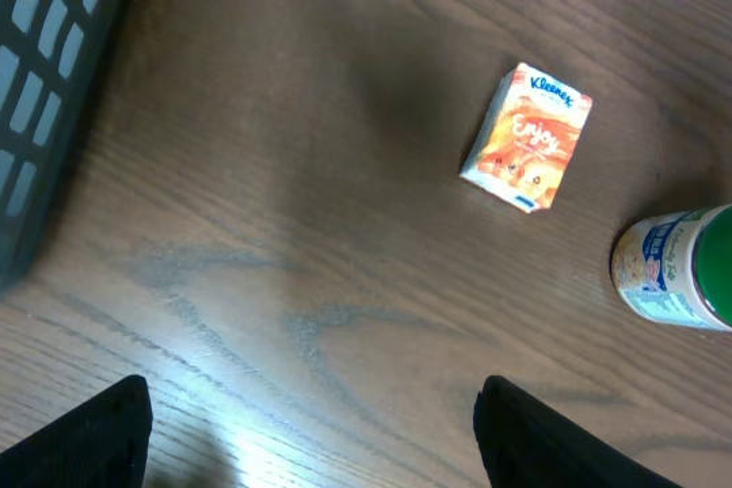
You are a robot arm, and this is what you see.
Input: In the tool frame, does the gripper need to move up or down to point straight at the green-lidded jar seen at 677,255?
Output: down
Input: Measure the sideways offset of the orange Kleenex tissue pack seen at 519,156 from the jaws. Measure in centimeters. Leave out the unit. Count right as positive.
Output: +11.9
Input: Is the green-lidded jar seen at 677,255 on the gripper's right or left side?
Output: right
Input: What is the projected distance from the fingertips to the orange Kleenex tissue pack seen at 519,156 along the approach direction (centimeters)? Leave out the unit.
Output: 17.6
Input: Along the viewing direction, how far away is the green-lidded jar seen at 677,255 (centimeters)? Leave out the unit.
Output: 22.9
